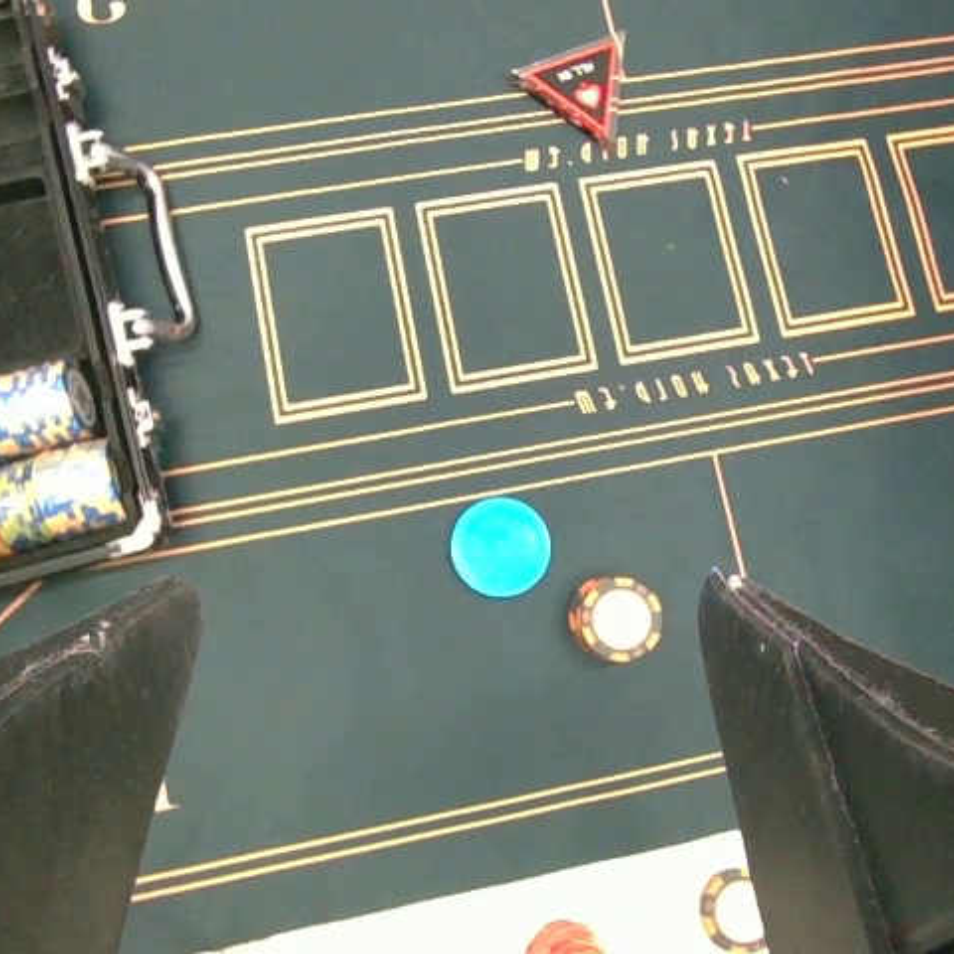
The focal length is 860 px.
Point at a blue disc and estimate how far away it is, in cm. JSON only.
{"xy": [501, 537], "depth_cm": 43.6}
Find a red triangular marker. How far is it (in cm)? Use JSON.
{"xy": [571, 80], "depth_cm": 47.9}
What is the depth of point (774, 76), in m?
0.495
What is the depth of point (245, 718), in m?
0.418
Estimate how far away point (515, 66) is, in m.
0.484
